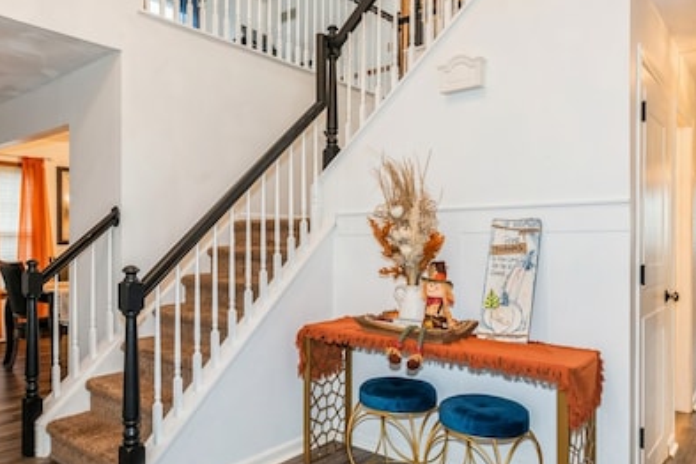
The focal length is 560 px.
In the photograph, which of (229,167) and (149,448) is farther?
(229,167)

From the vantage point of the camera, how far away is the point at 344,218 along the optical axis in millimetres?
3609

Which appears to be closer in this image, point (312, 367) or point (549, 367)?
point (549, 367)

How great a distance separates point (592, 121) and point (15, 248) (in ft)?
22.6

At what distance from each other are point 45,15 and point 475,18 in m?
2.57

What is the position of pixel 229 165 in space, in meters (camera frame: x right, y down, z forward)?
(-0.96, -0.53, 4.44)

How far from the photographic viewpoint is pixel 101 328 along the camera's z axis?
12.9ft

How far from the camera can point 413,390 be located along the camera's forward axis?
287cm

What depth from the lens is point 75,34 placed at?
347 centimetres

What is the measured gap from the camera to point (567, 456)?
2.32 m

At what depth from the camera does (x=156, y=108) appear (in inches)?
154

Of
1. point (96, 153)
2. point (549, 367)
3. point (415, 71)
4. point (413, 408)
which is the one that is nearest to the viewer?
point (549, 367)

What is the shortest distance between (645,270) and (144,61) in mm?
3354

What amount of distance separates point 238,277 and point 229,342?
73 centimetres

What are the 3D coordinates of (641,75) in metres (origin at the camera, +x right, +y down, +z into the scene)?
(1.37, -0.73, 2.73)

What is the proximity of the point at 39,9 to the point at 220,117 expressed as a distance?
1449 mm

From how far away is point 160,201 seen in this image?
12.9ft

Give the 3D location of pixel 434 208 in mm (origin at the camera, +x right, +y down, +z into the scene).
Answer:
(457, -127, 3035)

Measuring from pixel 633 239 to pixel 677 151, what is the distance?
6.44 feet

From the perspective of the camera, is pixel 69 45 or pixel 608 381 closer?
pixel 608 381

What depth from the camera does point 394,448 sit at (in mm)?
3286

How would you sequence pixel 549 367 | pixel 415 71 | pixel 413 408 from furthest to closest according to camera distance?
pixel 415 71 → pixel 413 408 → pixel 549 367

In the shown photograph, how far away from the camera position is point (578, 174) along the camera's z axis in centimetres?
270
